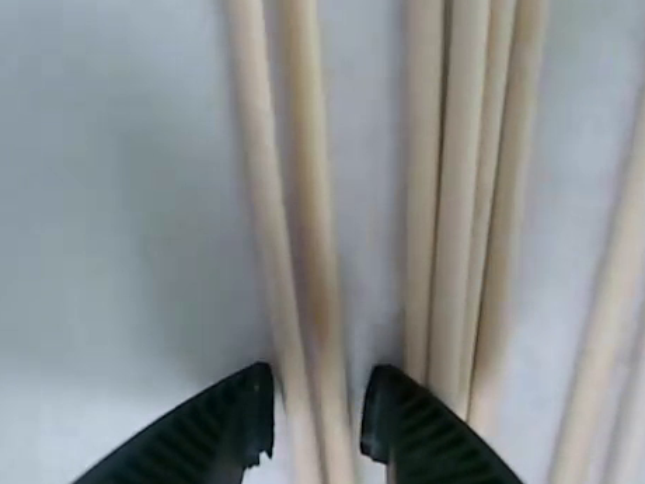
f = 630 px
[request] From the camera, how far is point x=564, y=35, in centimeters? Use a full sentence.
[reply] From the viewpoint of this photo, point x=564, y=35 is 11.8 cm away.
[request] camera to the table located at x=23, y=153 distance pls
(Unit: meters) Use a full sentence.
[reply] The table located at x=23, y=153 appears at a camera distance of 0.113 m.
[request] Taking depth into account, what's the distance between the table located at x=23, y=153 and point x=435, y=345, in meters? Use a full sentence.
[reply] The table located at x=23, y=153 and point x=435, y=345 are 0.089 m apart.
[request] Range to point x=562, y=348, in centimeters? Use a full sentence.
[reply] The depth of point x=562, y=348 is 14.1 cm.
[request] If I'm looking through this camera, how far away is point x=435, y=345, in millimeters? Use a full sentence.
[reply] Measured from the camera, point x=435, y=345 is 134 mm away.
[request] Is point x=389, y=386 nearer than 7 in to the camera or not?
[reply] yes
